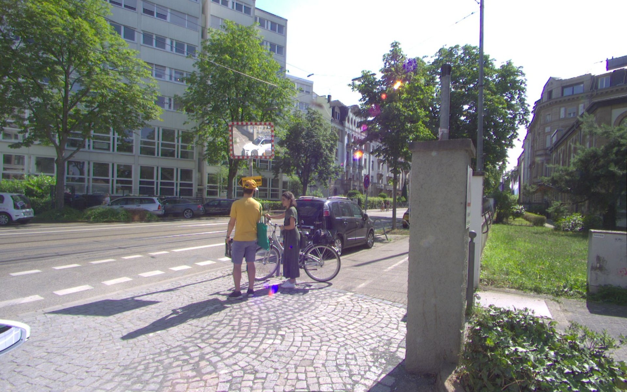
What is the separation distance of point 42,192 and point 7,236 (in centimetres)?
1287

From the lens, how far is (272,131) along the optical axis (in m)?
6.65

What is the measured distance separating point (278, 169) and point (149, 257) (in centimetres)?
3012

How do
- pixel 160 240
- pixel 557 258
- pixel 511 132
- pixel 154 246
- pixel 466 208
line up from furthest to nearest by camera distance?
pixel 511 132 → pixel 160 240 → pixel 154 246 → pixel 557 258 → pixel 466 208

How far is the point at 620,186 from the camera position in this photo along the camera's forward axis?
14382 millimetres

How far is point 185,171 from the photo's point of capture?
3494 cm

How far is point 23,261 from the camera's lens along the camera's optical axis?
23.2 ft

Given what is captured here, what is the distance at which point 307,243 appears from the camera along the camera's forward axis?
581 centimetres

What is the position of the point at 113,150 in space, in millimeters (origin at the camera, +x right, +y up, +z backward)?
(-18348, 4542, -29395)

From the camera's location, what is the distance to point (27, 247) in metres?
8.76

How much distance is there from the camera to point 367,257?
875 centimetres

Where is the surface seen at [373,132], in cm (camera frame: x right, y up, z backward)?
(285, 320, -1540)

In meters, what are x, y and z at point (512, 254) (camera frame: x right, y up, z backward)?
(4.93, -1.24, -7.96)

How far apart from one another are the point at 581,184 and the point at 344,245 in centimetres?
1358

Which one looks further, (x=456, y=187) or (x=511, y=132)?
(x=511, y=132)

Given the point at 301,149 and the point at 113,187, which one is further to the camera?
the point at 301,149

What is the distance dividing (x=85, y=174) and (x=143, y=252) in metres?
25.3

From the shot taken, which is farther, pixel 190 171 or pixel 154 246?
pixel 190 171

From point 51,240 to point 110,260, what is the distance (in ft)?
14.2

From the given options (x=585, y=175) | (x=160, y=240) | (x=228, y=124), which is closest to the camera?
(x=228, y=124)

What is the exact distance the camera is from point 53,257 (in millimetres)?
7542

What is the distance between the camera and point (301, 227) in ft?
19.2

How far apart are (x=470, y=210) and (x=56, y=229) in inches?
636
